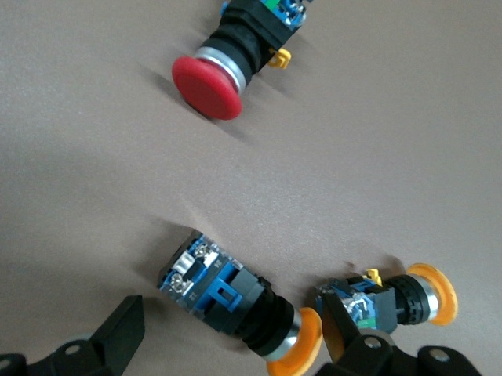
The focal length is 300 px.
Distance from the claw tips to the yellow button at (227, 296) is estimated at 3.4 cm.
